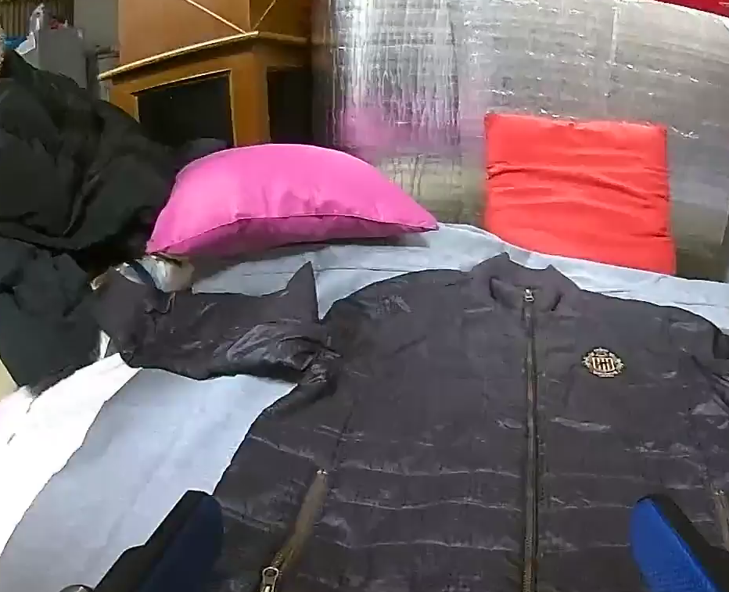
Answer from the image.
Between the spot at pixel 528,351 and the spot at pixel 337,38, the lens is nearest to the spot at pixel 528,351.
The distance from the spot at pixel 274,193 to the spot at pixel 352,130 is 52.9 centimeters.
Measured point to point, the spot at pixel 345,524 and the spot at pixel 289,360 are 20.3 centimeters apart.
The vector from the spot at pixel 528,351 to the spot at pixel 337,38 has a length of 86.7 centimeters.
Between the spot at pixel 289,360 and the spot at pixel 274,193, the object deeper in the scene is the spot at pixel 274,193.
The spot at pixel 352,130 lies at roughly 110.7 centimeters from the camera.
The z-distance from the camera to the spot at pixel 392,148 is 110.7 centimeters.
